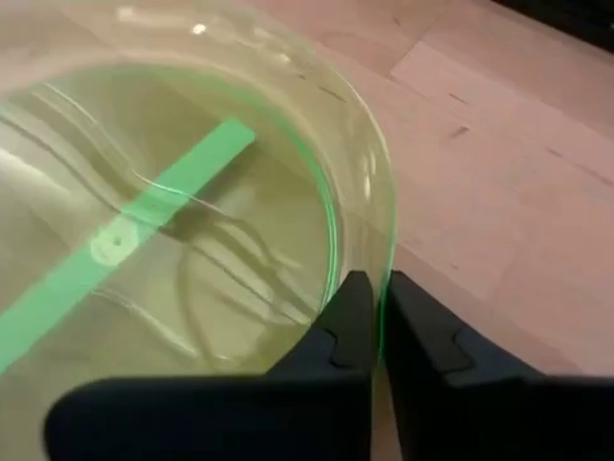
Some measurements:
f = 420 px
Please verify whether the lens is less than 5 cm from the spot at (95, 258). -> No
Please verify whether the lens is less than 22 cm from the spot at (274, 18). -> Yes
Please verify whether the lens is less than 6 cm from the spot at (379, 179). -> No
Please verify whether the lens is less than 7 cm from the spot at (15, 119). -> No
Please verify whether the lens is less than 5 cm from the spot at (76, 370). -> No
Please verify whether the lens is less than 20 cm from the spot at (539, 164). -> Yes
